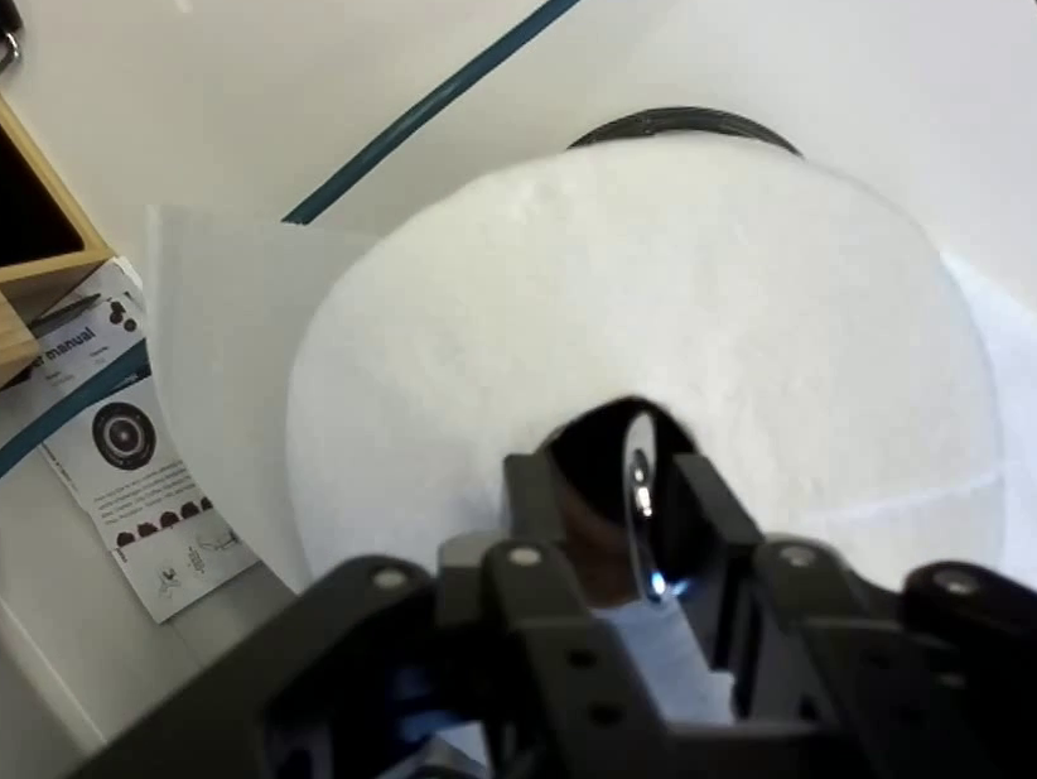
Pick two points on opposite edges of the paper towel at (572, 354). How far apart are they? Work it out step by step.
Physical size: about 13.5 cm
Edge pixels: (300, 348), (986, 365)
Apparent size = sqrt((986 - 300)^2 + (365 - 348)^2) = 686 px
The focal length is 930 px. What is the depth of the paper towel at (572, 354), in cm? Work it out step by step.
Distance from the camera = focal length * physical size / apparent size = 930 * 13.5 / 686 = 18.3 cm
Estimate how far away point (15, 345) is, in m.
0.459
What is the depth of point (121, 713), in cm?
55.7
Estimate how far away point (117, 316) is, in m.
0.564
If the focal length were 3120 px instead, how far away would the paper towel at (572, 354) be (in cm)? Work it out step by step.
Distance from the camera = focal length * physical size / apparent size = 3120 * 13.5 / 686 = 61.4 cm
